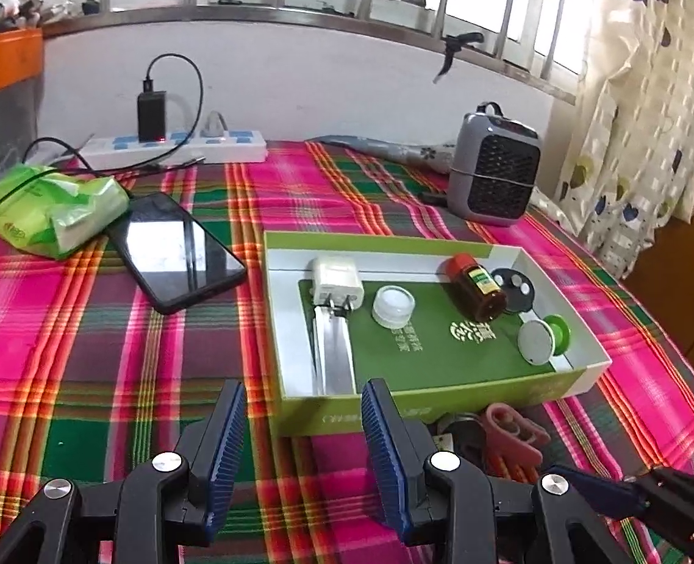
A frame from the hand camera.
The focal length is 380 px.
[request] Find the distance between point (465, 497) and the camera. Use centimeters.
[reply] Approx. 6.6 cm
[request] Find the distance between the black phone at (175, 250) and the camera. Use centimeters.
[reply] Approx. 26.9 cm
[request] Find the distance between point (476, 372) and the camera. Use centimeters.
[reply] Approx. 24.1 cm
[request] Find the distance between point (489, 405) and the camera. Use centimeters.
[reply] Approx. 20.0 cm
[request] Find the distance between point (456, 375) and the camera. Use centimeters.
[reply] Approx. 23.5 cm
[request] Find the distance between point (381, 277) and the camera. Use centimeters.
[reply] Approx. 30.4 cm
